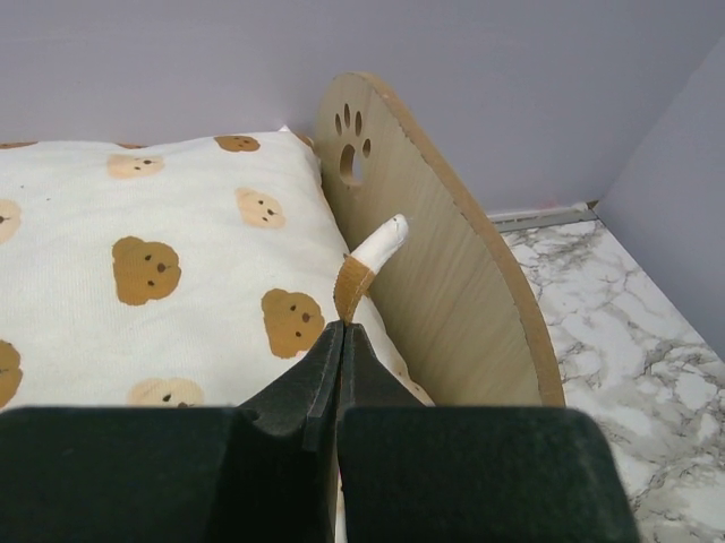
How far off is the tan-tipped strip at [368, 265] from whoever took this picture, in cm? 13.6
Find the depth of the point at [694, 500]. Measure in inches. 16.5
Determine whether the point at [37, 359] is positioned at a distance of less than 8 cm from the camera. No.
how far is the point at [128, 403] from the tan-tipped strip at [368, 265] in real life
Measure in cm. 13.4
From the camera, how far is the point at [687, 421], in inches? 18.6
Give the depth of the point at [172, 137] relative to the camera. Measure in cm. 40.9
